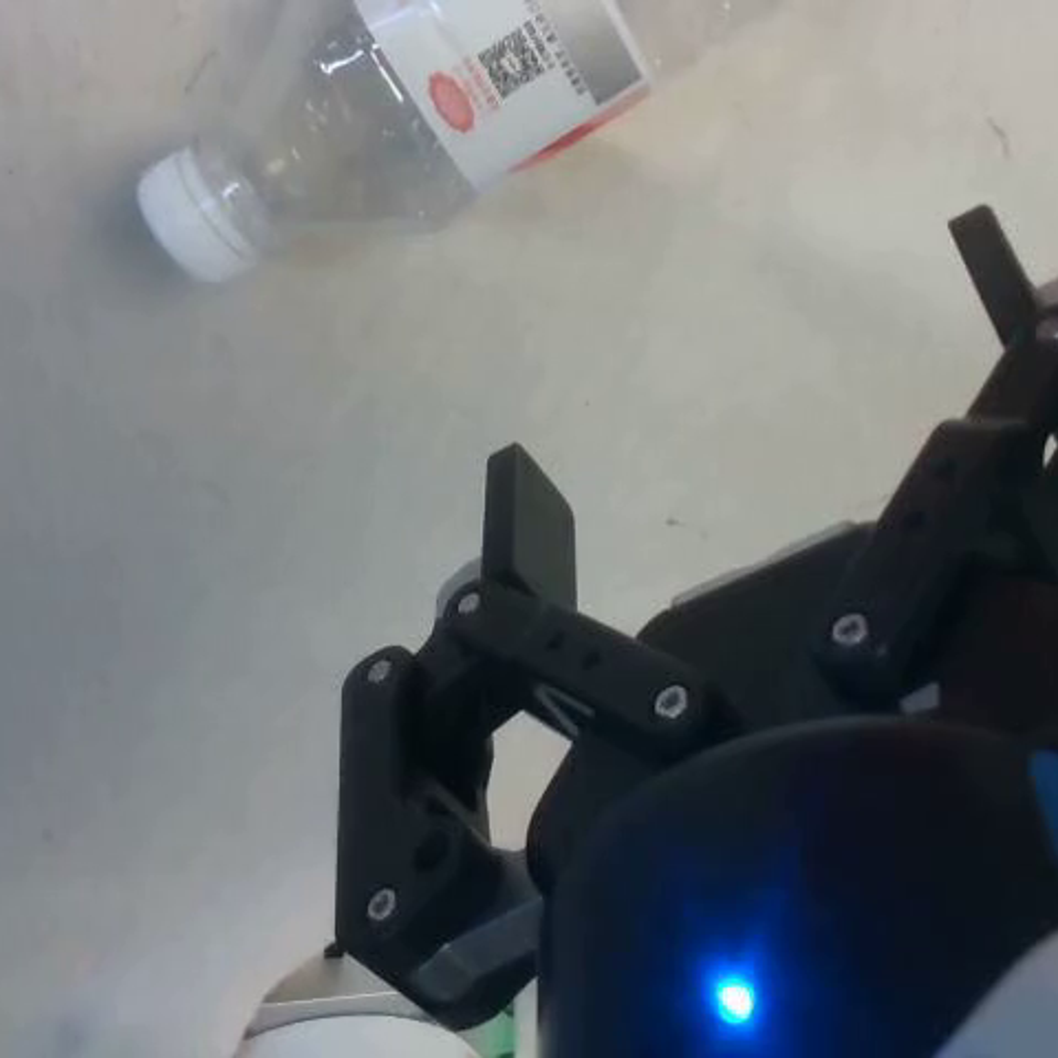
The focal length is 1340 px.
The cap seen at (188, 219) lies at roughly 32 cm from the camera.
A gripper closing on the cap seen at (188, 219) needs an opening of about 2 cm.
